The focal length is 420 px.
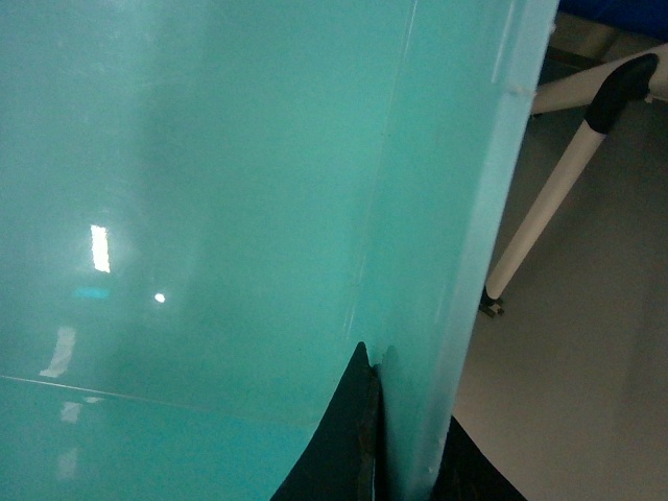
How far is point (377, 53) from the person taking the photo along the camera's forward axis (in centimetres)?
14.9

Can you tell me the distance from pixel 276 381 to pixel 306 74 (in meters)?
0.12

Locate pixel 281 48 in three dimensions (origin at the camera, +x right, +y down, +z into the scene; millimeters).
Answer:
(-22, -76, 149)

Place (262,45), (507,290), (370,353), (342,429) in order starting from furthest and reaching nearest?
(507,290) → (262,45) → (370,353) → (342,429)

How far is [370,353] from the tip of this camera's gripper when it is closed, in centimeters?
0.9

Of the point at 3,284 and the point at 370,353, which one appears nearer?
the point at 370,353

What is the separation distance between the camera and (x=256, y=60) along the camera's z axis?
150 millimetres

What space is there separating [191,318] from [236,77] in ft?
0.31

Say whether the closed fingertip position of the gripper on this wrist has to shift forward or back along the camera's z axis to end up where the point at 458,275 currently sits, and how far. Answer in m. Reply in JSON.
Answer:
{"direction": "back", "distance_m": 0.038}

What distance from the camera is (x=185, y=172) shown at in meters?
0.16

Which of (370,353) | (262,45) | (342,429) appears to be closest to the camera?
(342,429)

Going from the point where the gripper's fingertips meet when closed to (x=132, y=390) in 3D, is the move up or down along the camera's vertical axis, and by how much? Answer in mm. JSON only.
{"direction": "down", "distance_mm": 31}

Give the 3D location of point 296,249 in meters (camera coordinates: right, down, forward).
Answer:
(-0.018, -0.004, 0.163)

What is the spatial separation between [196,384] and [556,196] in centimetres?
68.0

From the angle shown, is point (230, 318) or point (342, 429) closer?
point (342, 429)

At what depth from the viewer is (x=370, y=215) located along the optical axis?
158mm

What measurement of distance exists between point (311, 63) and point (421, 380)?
12.6 centimetres

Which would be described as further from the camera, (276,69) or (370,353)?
(276,69)

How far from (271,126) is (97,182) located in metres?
0.07

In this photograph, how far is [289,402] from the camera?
0.17 m

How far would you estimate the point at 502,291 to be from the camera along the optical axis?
3.115 feet

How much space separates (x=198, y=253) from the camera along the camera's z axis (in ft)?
0.53

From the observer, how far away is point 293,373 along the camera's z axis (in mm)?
171

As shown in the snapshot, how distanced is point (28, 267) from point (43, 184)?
33 mm

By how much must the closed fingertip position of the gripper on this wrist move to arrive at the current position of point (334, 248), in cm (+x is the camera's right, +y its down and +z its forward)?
(-1.2, -2.8, 6.1)

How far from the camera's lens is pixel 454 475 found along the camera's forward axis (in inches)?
2.47

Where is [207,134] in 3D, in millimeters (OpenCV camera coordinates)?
(-50, -47, 154)
